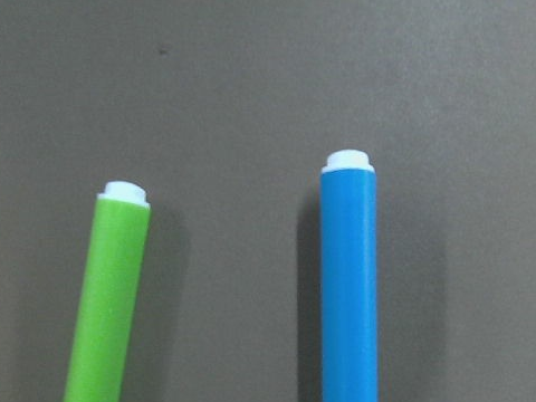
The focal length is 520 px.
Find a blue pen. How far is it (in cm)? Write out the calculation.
Position in the image: (347, 181)
Endpoints: (323, 337), (375, 337)
Span in pixels = 375 − 323 = 52 px
Real span ≈ 1.5 cm
Distance from the camera = focal length × real span ÷ span in pixels = 520 × 1.5 ÷ 52 = 15.0 cm
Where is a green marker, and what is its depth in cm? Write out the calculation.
Position in the image: (122, 212)
Endpoints: (72, 351), (124, 359)
Span in pixels = √((124 − 72)² + (359 − 351)²) = 53 px
Real span ≈ 1.5 cm
Distance from the camera = focal length × real span ÷ span in pixels = 520 × 1.5 ÷ 53 = 14.7 cm
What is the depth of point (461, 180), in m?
0.168
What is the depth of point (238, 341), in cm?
16.3
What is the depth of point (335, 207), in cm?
14.0
